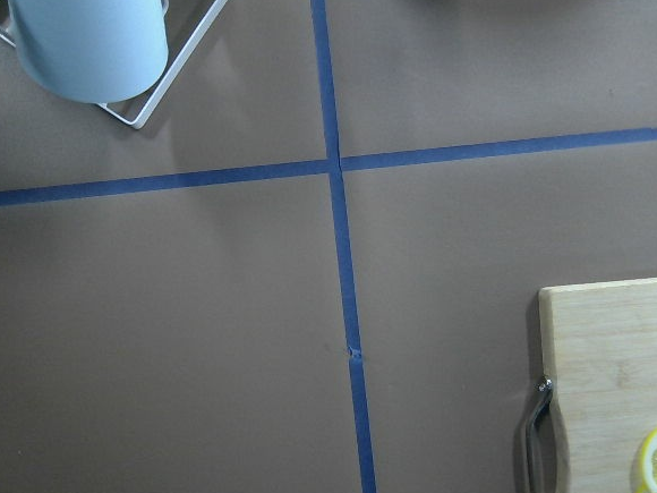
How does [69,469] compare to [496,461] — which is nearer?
[69,469]

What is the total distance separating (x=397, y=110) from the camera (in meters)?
0.375

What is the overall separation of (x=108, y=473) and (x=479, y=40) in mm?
398

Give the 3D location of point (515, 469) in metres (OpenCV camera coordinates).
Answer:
(0.134, 0.160, 0.376)

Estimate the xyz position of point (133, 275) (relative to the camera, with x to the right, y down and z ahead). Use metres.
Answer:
(-0.134, 0.020, 0.358)

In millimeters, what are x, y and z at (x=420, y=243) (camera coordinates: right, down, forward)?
(65, -2, 375)

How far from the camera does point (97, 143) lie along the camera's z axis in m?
0.358

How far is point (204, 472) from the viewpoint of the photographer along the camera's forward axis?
35.9 cm

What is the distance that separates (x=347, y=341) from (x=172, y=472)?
0.492 feet

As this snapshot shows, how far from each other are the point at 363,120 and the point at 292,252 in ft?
0.344

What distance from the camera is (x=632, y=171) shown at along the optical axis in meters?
0.388

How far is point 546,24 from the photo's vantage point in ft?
1.264

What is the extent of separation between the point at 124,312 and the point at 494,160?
11.03 inches

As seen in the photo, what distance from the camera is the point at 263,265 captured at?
365mm

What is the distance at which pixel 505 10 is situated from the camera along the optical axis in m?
0.383

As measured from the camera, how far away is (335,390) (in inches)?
14.46

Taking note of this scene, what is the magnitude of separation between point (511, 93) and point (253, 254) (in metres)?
0.217

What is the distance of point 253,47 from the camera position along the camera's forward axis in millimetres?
368

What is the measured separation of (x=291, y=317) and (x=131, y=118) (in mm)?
175
